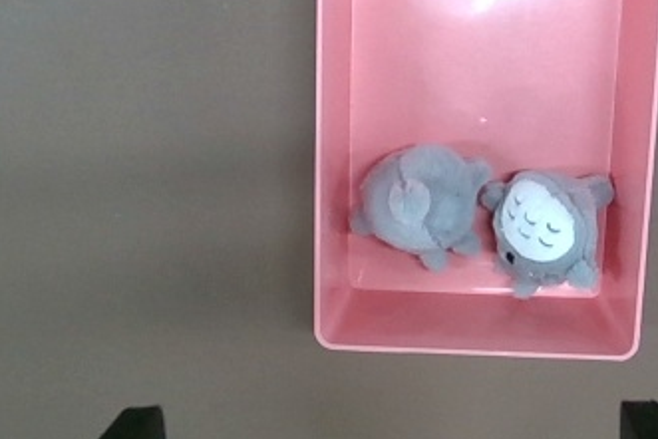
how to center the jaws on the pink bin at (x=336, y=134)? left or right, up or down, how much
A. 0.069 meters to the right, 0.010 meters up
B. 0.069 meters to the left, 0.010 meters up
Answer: B
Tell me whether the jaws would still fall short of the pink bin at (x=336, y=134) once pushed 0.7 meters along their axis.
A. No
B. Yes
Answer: A
